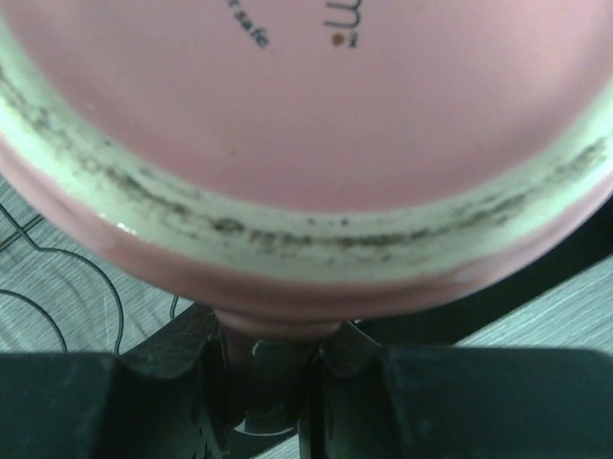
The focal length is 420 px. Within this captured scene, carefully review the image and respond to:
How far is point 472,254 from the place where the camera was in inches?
2.29

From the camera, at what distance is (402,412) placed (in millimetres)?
38

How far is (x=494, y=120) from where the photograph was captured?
2.38 inches

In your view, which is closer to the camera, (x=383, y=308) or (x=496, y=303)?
(x=383, y=308)

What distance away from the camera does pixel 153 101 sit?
2.11 inches

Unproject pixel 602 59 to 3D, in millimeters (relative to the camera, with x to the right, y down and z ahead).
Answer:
(42, -24, 62)

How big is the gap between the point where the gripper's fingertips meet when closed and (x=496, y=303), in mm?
126

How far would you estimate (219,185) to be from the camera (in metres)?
0.053

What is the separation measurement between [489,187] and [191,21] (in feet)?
0.155

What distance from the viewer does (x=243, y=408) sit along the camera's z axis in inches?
3.82

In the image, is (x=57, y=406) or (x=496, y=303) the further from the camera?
(x=496, y=303)

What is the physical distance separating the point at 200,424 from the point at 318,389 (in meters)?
0.021

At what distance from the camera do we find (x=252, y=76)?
0.057 meters

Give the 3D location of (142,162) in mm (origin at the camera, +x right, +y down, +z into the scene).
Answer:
(-21, -9, 51)

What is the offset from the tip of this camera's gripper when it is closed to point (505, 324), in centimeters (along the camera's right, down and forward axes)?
(11.3, 2.8, 6.4)

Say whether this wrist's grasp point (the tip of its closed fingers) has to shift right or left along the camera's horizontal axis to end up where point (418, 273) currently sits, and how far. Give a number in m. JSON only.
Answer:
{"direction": "right", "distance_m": 0.030}

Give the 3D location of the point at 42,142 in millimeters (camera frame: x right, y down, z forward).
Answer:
(-33, -11, 48)

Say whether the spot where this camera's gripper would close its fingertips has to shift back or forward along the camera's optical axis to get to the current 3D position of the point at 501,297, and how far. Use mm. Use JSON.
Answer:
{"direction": "forward", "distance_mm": 62}

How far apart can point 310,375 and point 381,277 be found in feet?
0.126

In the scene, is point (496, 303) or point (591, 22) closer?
point (591, 22)

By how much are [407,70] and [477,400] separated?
0.146 feet

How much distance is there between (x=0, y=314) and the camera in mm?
212

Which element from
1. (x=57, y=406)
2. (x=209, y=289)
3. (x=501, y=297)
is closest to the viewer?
(x=57, y=406)

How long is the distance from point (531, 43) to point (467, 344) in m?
0.180

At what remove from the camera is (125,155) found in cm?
5.1

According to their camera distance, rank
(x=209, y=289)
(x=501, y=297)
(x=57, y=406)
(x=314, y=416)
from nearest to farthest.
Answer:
1. (x=57, y=406)
2. (x=209, y=289)
3. (x=314, y=416)
4. (x=501, y=297)

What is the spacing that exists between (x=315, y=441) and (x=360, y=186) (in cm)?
5.1
